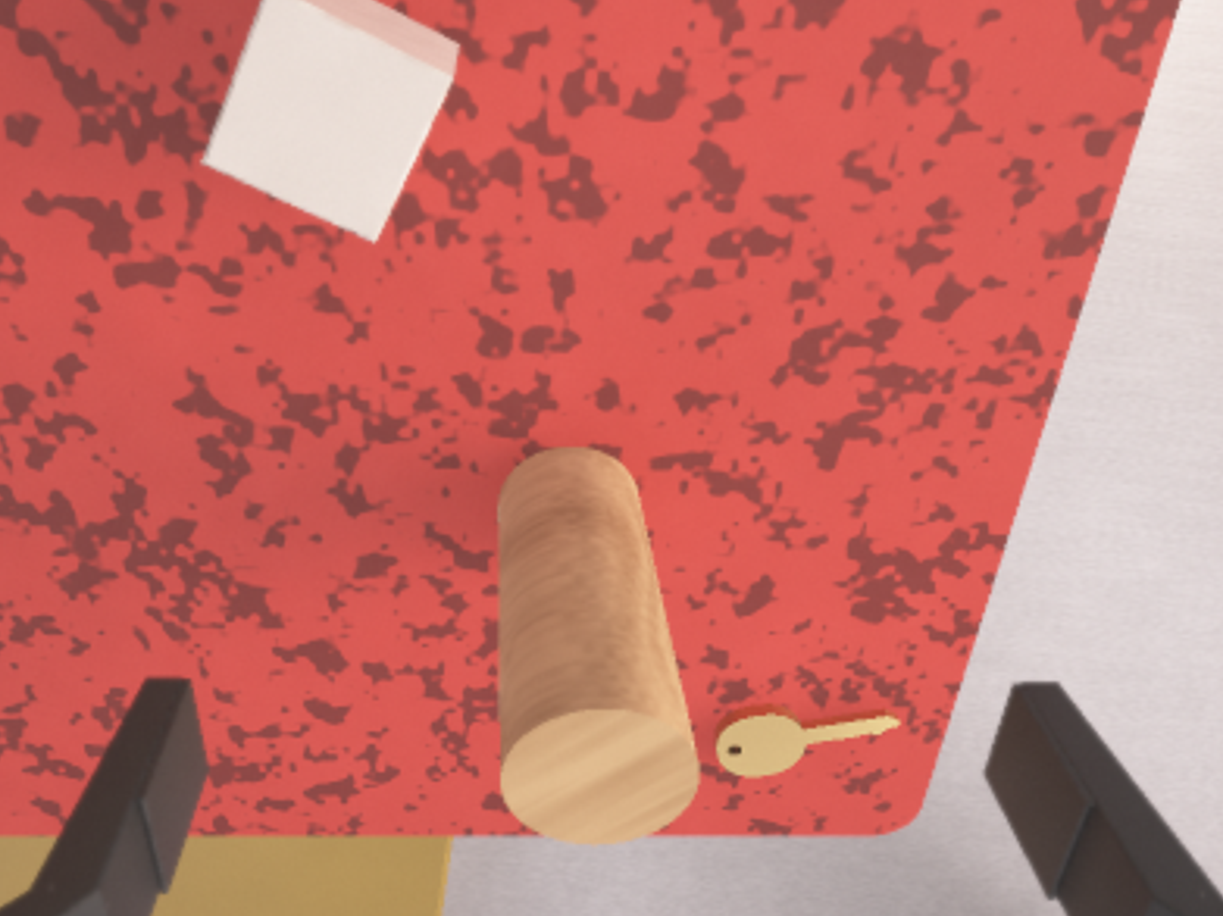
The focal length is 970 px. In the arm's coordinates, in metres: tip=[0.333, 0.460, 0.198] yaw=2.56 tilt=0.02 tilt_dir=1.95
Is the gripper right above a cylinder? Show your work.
Cylinder: pixel (586, 658)
Going straight down, the gripper lands at: (548, 315)
Gap right in the picture: about 0.003 m
Gap up in the picture: about -0.032 m
Picture right, in the arm's axes = (cos(yaw), sin(yaw)) = (cos(2.56), sin(2.56)) = (-0.836, 0.549)
Picture up, in the arm's axes = (-sin(yaw), cos(yaw)) = (-0.549, -0.836)
Move = gap right * picture right + gap up * picture up = 0.003 * (-0.836, 0.549) + (-0.032) * (-0.549, -0.836) = (0.015, 0.028) m
Target = tip + move = (0.333, 0.460) + (0.015, 0.028) = (0.348, 0.488) m
Length of the move = sqrt(0.015^2 + 0.028^2) = 0.032 m
Lined up (within 0.02 m)? 0.032 >= 0.02, so no
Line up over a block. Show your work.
Block: pixel (329, 101)
Going straight down, the gripper lands at: (548, 315)
Gap right in the picture: about -0.038 m
Gap up in the picture: about 0.052 m
Picture right, in the arm's axes = (cos(yaw), sin(yaw)) = (cos(2.56), sin(2.56)) = (-0.836, 0.549)
Picture up, in the arm's axes = (-sin(yaw), cos(yaw)) = (-0.549, -0.836)
Move = gap right * picture right + gap up * picture up = -0.038 * (-0.836, 0.549) + 0.052 * (-0.549, -0.836) = (0.003, -0.064) m
Target = tip + move = (0.333, 0.460) + (0.003, -0.064) = (0.336, 0.396) m
Length of the move = sqrt(0.003^2 + (-0.064)^2) = 0.064 m
Lined up to begin with (within 0.02 m)? 0.064 >= 0.02, so no
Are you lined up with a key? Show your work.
Key: pixel (783, 739)
Going straight down, the gripper lands at: (548, 315)
Gap right in the picture: about 0.065 m
Gap up in the picture: about -0.123 m
Picture right, in the arm's axes = (cos(yaw), sin(yaw)) = (cos(2.56), sin(2.56)) = (-0.836, 0.549)
Picture up, in the arm's axes = (-sin(yaw), cos(yaw)) = (-0.549, -0.836)
Move = gap right * picture right + gap up * picture up = 0.065 * (-0.836, 0.549) + (-0.123) * (-0.549, -0.836) = (0.013, 0.139) m
Target = tip + move = (0.333, 0.460) + (0.013, 0.139) = (0.346, 0.599) m
Length of the move = sqrt(0.013^2 + 0.139^2) = 0.140 m
Lined up (within 0.02 m)? 0.140 >= 0.02, so no
